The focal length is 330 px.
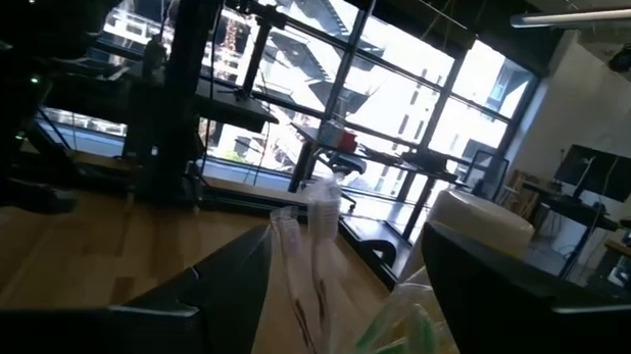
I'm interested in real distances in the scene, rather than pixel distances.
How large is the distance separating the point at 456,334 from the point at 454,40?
14.104ft

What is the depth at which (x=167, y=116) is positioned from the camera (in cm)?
54.2

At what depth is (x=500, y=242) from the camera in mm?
330

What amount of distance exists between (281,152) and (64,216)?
10.398ft

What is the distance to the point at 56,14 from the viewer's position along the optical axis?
1.059ft

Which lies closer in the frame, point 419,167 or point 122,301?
point 122,301

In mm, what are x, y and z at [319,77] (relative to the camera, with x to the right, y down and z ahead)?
(42, -1085, 3576)

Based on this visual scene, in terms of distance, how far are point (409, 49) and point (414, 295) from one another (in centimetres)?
399.3

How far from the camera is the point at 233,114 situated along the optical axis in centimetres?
103.0

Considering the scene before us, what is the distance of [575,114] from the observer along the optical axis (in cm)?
414.4

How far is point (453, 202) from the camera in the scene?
14.11 inches

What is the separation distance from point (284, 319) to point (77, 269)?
241mm

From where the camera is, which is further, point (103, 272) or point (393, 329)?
point (103, 272)

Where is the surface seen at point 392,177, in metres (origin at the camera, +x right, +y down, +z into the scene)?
(0.902, -0.001, 3.835)

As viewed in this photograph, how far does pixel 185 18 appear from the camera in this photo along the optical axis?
481 millimetres

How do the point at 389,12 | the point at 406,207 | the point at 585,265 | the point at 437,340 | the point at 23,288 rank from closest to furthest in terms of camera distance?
the point at 437,340, the point at 23,288, the point at 585,265, the point at 389,12, the point at 406,207

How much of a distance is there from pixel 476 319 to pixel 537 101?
5077 millimetres

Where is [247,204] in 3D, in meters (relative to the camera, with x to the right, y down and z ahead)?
(-0.135, 0.055, 0.662)

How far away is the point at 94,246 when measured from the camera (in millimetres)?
412

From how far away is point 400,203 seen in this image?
12.905 feet

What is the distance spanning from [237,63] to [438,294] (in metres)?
3.339

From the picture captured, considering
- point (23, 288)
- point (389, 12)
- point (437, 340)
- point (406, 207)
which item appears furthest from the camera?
point (406, 207)

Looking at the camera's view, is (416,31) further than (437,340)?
Yes
